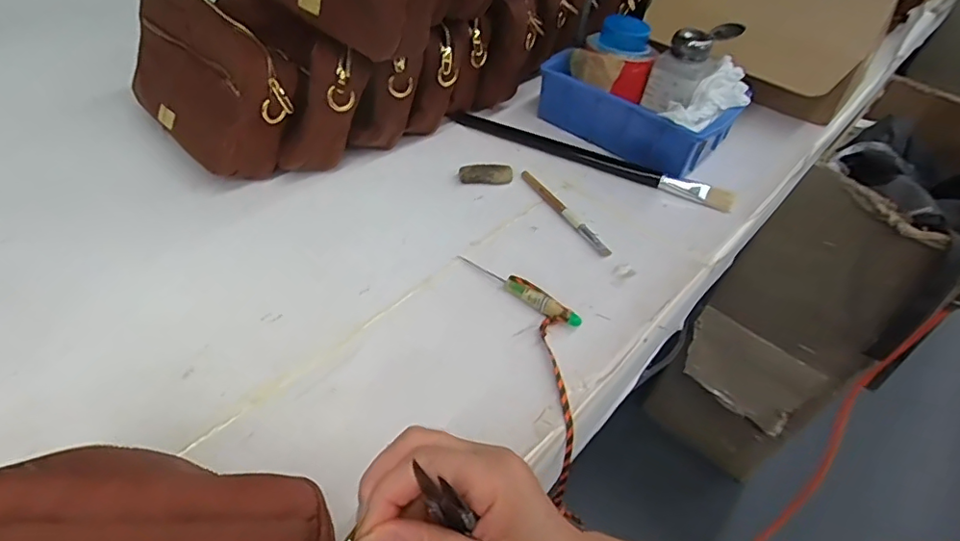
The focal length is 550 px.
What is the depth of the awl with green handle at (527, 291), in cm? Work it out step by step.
Edge pixels: (467, 258), (570, 326)
Real size across the line of sight ≈ 9.9 cm
Size in pixels = sqrt((570 - 467)^2 + (326 - 258)^2) = 123 px
Distance = focal length * real size / size in pixels = 550 * 9.9 / 123 = 44.3 cm
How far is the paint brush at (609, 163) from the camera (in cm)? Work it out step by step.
Edge pixels: (454, 114), (732, 206)
Real size across the line of sight ≈ 30.4 cm
Size in pixels = sqrt((732 - 454)^2 + (206 - 114)^2) = 293 px
Distance = focal length * real size / size in pixels = 550 * 30.4 / 293 = 57.1 cm
